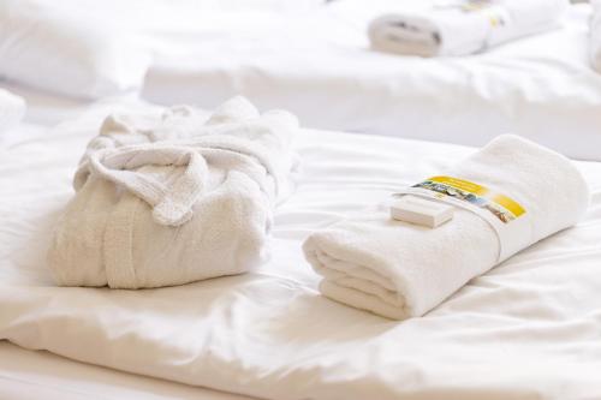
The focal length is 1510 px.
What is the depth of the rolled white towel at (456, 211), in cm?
134.1
